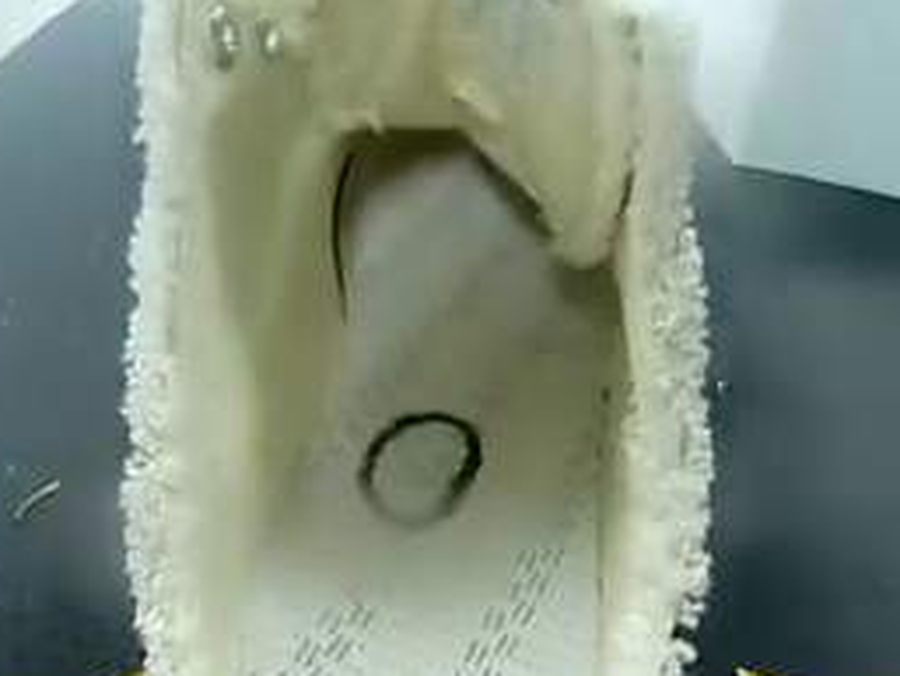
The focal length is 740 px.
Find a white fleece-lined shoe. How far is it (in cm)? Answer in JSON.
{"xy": [418, 352], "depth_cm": 17.1}
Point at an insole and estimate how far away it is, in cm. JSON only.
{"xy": [425, 597], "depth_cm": 12.6}
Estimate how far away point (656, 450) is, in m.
0.091
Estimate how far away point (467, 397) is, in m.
0.163
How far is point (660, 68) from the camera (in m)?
0.094
